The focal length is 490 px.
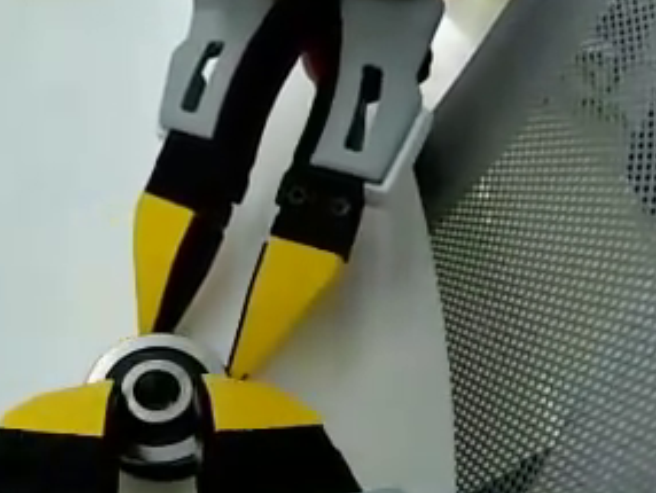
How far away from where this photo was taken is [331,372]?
0.16m

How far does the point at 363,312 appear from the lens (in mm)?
181

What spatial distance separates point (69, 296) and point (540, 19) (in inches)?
9.36

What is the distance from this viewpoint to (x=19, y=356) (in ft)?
0.45

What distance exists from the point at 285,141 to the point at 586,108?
150mm

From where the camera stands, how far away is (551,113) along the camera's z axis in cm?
20.6

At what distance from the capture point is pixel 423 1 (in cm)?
13.4

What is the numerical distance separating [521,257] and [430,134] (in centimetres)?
8.9

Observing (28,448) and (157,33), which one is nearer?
(28,448)

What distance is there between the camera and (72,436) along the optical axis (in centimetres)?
8.0

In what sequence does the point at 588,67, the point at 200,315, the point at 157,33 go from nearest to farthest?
the point at 200,315, the point at 588,67, the point at 157,33

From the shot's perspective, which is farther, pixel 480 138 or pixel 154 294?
pixel 480 138

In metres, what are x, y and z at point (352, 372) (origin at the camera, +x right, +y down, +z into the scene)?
(0.010, 0.043, 0.163)

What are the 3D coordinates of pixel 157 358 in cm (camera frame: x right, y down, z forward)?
(-4.7, 3.3, 13.1)

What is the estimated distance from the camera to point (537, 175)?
209 mm

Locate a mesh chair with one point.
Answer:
[647,200]

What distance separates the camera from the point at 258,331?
0.14 meters

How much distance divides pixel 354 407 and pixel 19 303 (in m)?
0.12
